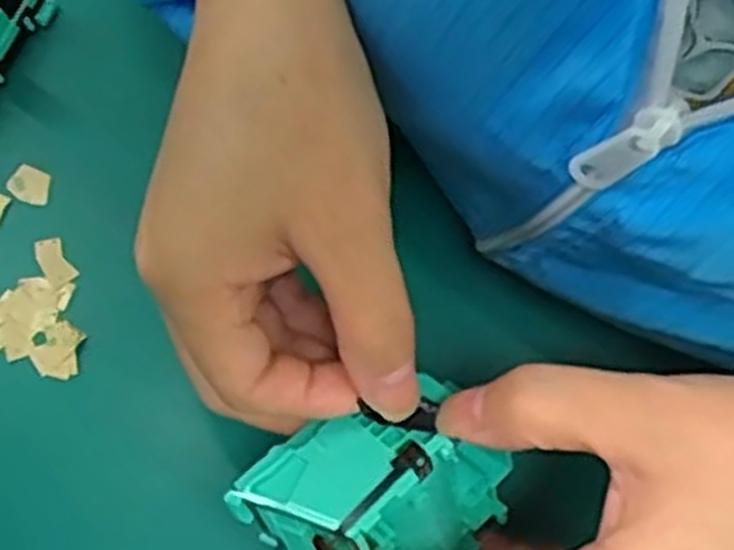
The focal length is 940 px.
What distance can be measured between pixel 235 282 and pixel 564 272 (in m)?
0.110

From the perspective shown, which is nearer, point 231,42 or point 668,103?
point 668,103

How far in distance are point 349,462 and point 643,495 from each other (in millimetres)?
79

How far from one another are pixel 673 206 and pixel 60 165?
0.239m

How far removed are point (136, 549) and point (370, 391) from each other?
130mm

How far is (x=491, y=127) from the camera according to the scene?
24.9 centimetres

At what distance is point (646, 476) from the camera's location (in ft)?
0.807

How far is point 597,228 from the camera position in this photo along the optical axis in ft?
0.833

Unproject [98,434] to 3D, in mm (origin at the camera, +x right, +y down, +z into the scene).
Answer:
(-100, 59, 340)

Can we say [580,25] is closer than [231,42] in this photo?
Yes

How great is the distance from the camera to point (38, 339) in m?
0.342

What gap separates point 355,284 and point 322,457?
0.190ft

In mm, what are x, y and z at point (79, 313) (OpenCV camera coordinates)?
(-109, 14, 348)

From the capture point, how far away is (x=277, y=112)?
0.238 metres

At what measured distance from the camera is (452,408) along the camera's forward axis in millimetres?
268

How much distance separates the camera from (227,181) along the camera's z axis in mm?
239

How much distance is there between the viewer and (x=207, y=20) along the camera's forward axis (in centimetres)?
25.8

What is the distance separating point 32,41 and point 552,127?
23.9 cm

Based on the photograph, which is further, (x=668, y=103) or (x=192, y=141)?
(x=192, y=141)

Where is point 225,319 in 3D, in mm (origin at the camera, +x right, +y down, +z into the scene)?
(-38, 12, 249)

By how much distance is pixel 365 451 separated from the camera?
0.272m
